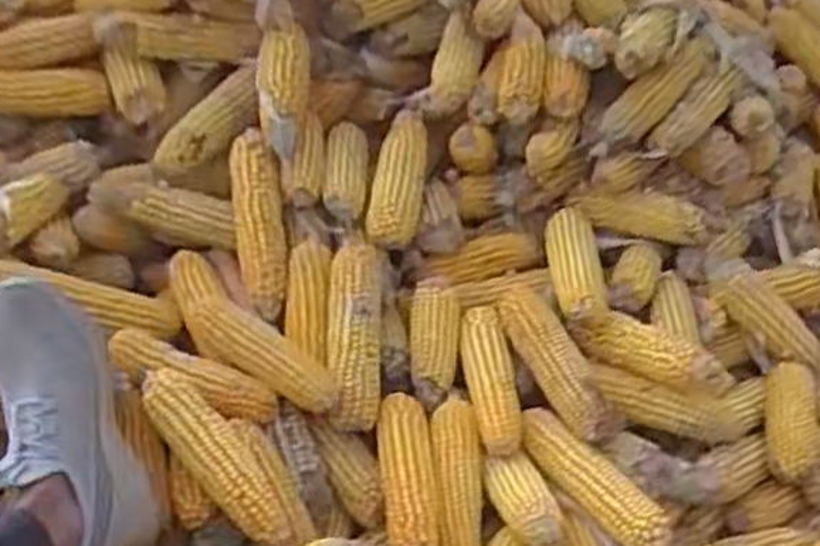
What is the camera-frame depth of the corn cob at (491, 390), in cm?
86.3
